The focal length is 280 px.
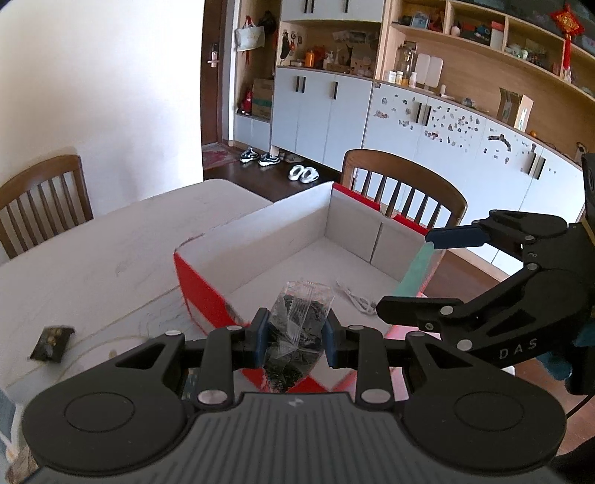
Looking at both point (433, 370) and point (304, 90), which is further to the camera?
point (304, 90)

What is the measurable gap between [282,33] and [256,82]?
0.549 meters

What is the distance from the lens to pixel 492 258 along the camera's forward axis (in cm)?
163.4

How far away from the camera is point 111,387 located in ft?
0.176

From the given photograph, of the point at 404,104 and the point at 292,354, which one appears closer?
the point at 292,354

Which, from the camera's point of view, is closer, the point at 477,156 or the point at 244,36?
the point at 477,156

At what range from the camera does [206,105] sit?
250.6 cm

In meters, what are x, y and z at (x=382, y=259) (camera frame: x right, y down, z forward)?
(0.137, 0.017, 0.435)

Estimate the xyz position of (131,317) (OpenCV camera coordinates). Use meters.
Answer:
(-0.222, 0.092, 0.319)

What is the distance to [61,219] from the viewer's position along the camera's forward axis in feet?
2.568

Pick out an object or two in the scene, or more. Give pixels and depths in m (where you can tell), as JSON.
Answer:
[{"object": "clear plastic packet", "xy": [297, 327]}, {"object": "red-and-white box", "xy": [260, 238], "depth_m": 0.376}]

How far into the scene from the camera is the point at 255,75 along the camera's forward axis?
7.920ft

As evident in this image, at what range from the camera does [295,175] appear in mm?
2302

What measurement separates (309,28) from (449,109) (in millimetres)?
1527

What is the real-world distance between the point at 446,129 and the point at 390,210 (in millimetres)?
1502

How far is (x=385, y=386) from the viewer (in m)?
0.063

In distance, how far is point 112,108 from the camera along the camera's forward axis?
0.783 metres

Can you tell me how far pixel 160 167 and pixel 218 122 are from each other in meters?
1.928
